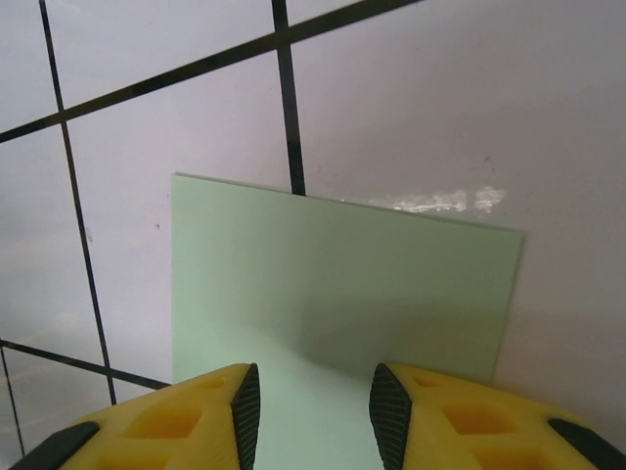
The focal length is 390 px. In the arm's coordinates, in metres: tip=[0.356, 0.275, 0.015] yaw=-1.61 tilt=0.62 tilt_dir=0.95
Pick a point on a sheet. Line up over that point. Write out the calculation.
Sheet: at (342, 284)
Going straight down, the gripper lands at: (333, 371)
Error right in the image: about 0.003 m
Error up in the image: about 0.023 m
Image right, in the arm's axes = (cos(yaw), sin(yaw)) = (cos(-1.61), sin(-1.61)) = (-0.039, -0.999)
Image up, in the arm's axes = (-sin(yaw), cos(yaw)) = (0.999, -0.039)
Move = error right * image right + error up * image up = 0.003 * (-0.039, -0.999) + 0.023 * (0.999, -0.039) = (0.023, -0.004) m
Target = tip + move = (0.356, 0.275) + (0.023, -0.004) = (0.379, 0.271) m
Distance to move = sqrt(0.023^2 + (-0.004)^2) = 0.023 m
Lined up to begin with (within 0.02 m)? 0.023 >= 0.02, so no
